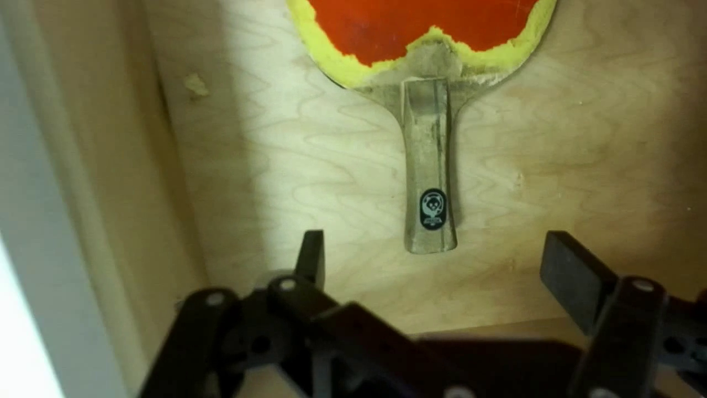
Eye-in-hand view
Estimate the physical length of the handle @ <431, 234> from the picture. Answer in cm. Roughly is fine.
11 cm
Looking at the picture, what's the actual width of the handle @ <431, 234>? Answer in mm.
24 mm
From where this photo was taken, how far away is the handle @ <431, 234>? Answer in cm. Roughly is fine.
25 cm
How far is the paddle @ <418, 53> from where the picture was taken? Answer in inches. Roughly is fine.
9 in
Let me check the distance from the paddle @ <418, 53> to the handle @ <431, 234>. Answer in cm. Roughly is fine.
11 cm
